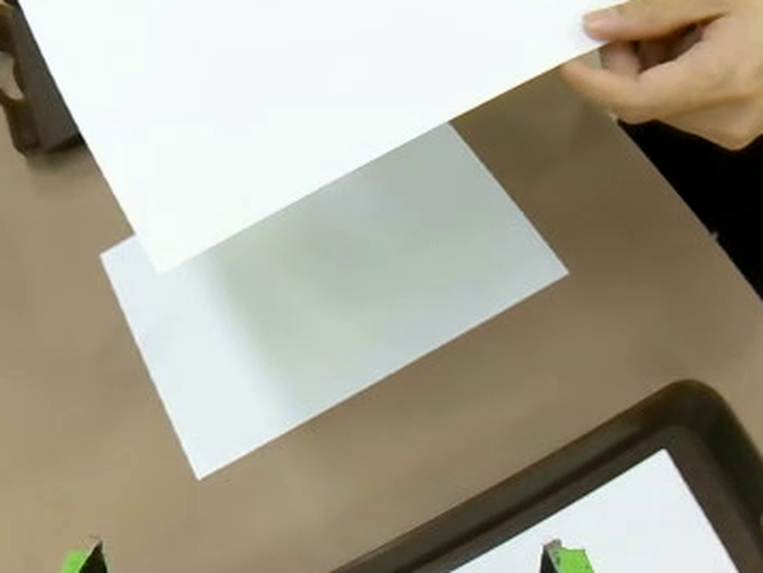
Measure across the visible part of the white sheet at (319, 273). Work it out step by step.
Real span ~ 25.7 cm
Opposite edges: (147, 368), (492, 179)
Span in pixels = sqrt((492 - 147)**2 + (368 - 179)**2) = 393 px
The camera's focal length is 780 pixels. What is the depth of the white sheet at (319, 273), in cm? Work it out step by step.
Distance = focal length * real span / span in pixels = 780 * 25.7 / 393 = 51.0 cm
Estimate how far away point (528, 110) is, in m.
0.51
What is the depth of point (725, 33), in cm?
26.9
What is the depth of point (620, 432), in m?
0.41
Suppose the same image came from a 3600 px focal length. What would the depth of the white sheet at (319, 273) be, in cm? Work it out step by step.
Distance = focal length * real span / span in pixels = 3600 * 25.7 / 393 = 235.4 cm
